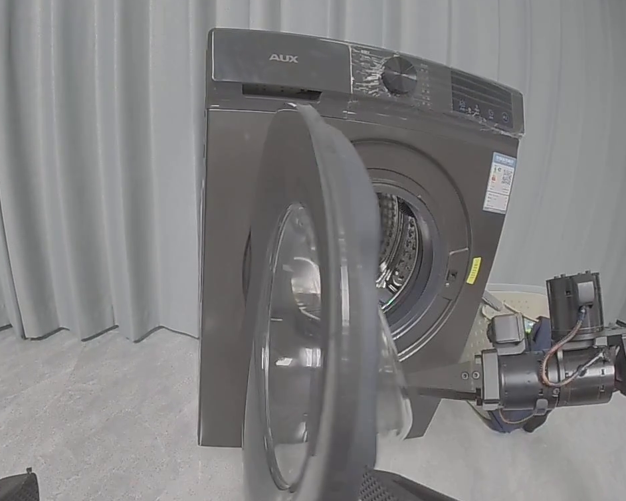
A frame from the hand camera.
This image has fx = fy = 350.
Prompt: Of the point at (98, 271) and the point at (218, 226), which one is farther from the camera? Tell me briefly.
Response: That would be the point at (98, 271).

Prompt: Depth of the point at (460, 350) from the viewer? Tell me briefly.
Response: 79.0 cm or so.

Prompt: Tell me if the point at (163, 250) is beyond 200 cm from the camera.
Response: no

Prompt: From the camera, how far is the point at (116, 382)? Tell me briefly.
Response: Somewhere near 84.0 cm.

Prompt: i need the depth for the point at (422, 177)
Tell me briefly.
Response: Approximately 63.6 cm.

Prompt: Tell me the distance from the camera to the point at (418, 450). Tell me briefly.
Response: Estimated at 84.4 cm.

